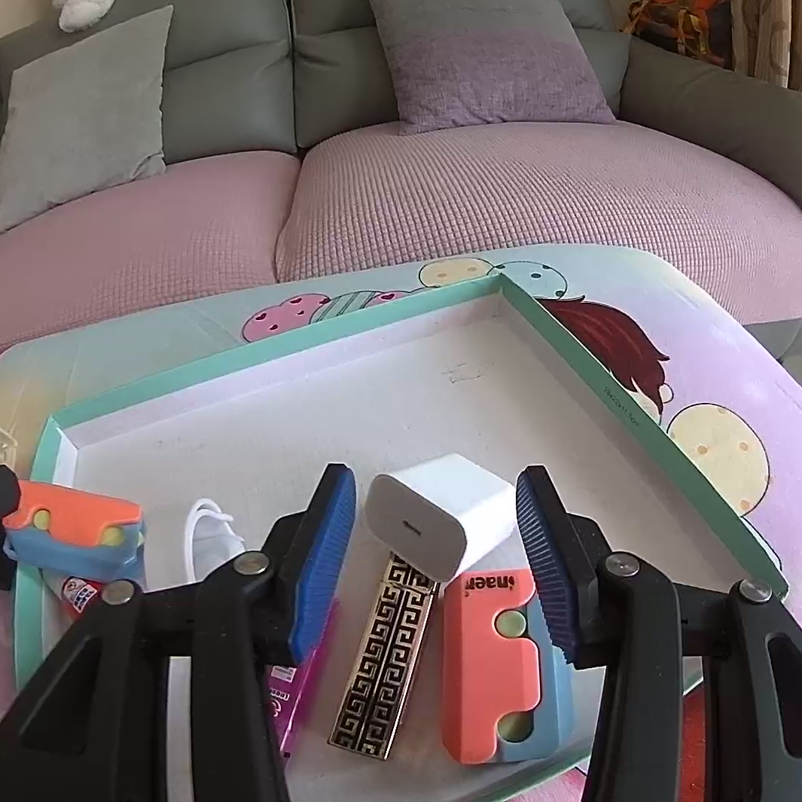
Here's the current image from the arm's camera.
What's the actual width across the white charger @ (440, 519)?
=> approx. 4.1 cm
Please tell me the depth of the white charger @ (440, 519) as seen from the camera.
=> approx. 14.2 cm
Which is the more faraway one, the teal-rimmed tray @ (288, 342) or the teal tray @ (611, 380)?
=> the teal-rimmed tray
